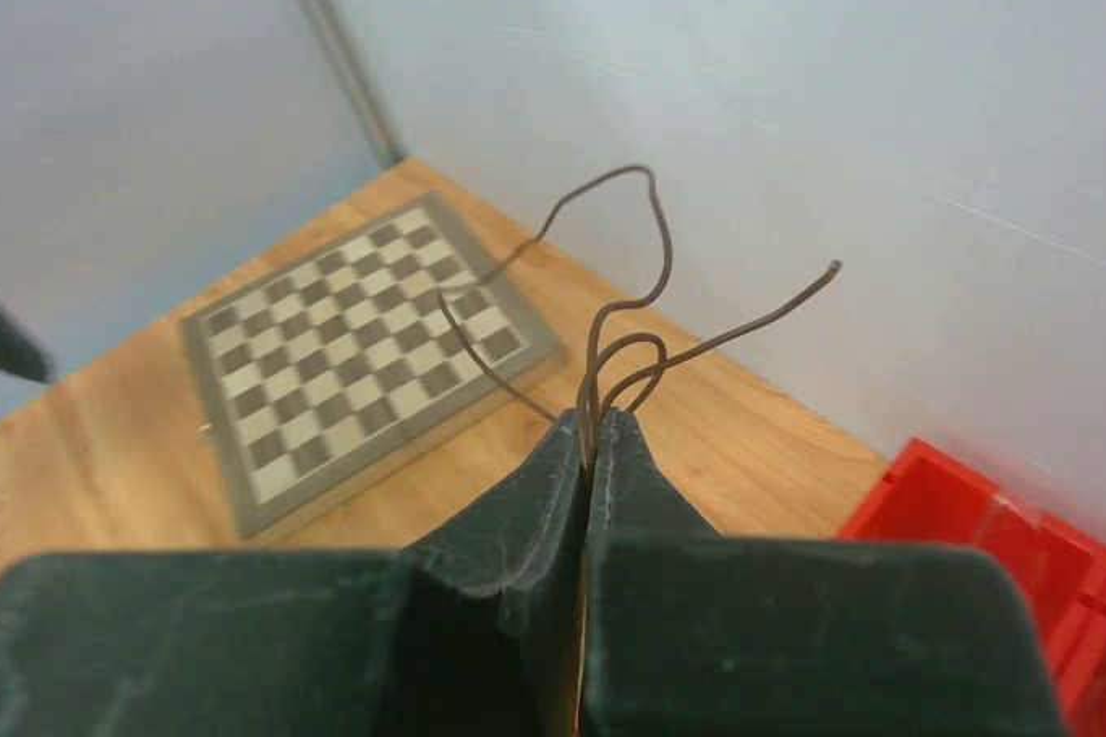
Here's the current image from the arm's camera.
Verify: width of the checkerboard near (334,368) > 100 mm? Answer yes or no. yes
